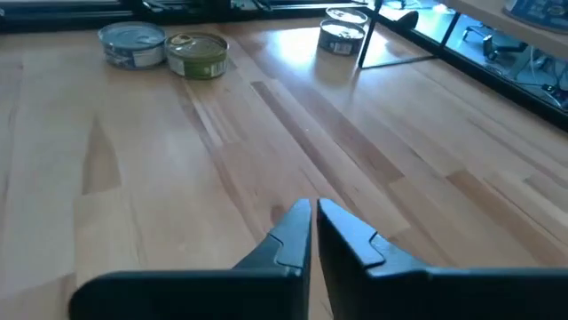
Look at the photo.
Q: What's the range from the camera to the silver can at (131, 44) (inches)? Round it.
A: Approx. 15 inches.
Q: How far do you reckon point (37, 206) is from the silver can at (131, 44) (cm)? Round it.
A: Approx. 24 centimeters.
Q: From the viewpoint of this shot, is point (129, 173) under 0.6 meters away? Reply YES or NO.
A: YES.
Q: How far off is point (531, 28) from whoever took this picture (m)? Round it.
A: Approx. 0.28 meters.
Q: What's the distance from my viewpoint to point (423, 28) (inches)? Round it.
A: Approx. 25 inches.
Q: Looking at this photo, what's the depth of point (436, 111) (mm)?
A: Approx. 425 millimeters.
